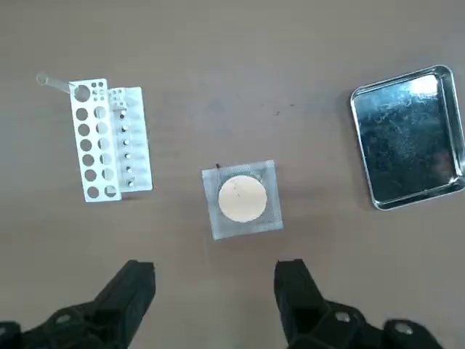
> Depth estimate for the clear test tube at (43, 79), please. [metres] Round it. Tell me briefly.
The z-distance from the camera to the clear test tube at (43, 79) is 0.42m.
